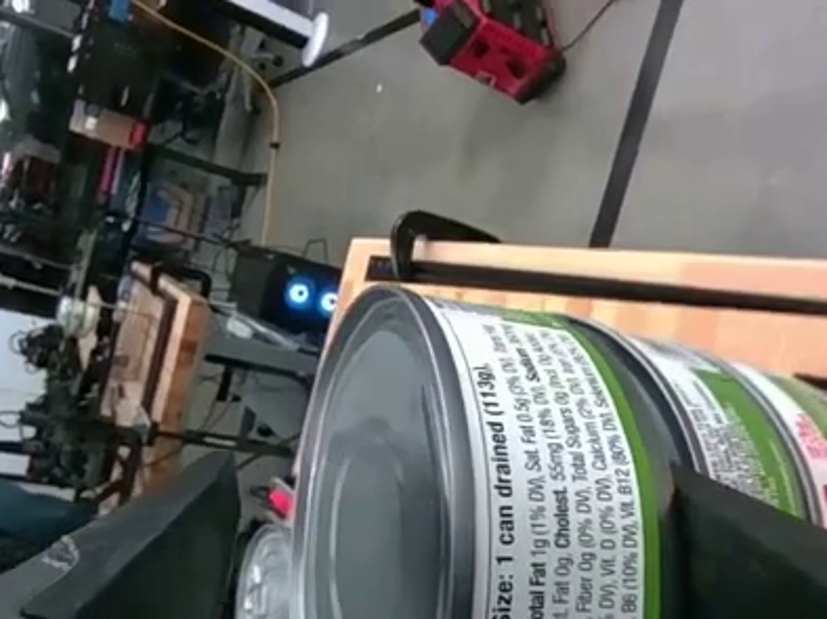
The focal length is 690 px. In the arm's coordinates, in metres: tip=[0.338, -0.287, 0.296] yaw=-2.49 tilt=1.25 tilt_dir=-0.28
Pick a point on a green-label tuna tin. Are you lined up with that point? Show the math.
Green-label tuna tin: pixel (479, 557)
Where the gripper would land, going straight down: (448, 490)
Offset right in the picture ≈ 0.021 m
Offset up in the picture ≈ -0.017 m
Picture right, in the arm's axes = (cos(yaw), sin(yaw)) = (cos(-2.49), sin(-2.49)) = (-0.795, -0.606)
Picture up, in the arm's axes = (-sin(yaw), cos(yaw)) = (0.606, -0.795)
Move = offset right × picture right + offset up × picture up = 0.021 × (-0.795, -0.606) + (-0.017) × (0.606, -0.795) = (-0.027, 0.001) m
Target = tip + move = (0.338, -0.287) + (-0.027, 0.001) = (0.311, -0.286) m
Distance to move = √((-0.027)² + 0.001²) = 0.027 m
Lined up (within 0.02 m)? 0.027 ≥ 0.02, so no
